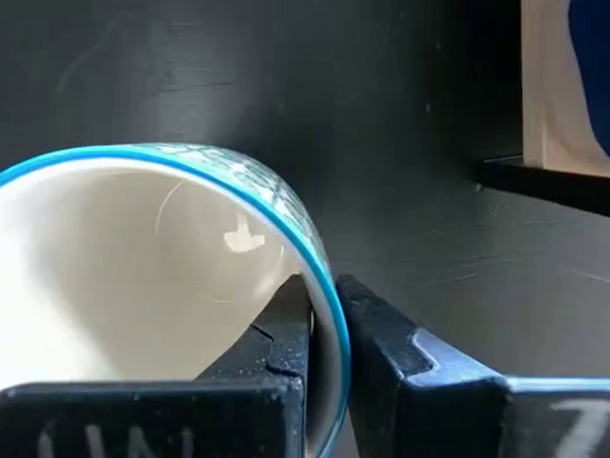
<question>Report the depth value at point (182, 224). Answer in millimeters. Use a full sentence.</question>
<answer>The distance from the camera to point (182, 224) comes out to 143 mm.</answer>
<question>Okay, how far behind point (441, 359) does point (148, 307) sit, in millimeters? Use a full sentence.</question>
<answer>The depth gap between point (441, 359) and the farther point (148, 307) is 65 mm.</answer>
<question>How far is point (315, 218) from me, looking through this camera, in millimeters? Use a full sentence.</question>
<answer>Seen from the camera, point (315, 218) lies at a depth of 188 mm.</answer>
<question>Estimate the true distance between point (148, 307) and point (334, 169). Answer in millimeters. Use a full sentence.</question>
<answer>The straight-line distance between point (148, 307) and point (334, 169) is 98 mm.</answer>
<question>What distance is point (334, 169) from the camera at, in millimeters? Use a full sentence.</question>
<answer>The z-distance from the camera to point (334, 169) is 184 mm.</answer>
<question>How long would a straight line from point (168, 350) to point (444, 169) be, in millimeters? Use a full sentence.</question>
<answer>A straight line from point (168, 350) to point (444, 169) would be 137 mm long.</answer>
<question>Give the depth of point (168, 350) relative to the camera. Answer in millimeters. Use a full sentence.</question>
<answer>The estimated depth of point (168, 350) from the camera is 125 mm.</answer>
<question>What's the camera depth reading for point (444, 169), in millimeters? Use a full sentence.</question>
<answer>In camera coordinates, point (444, 169) has a depth of 187 mm.</answer>
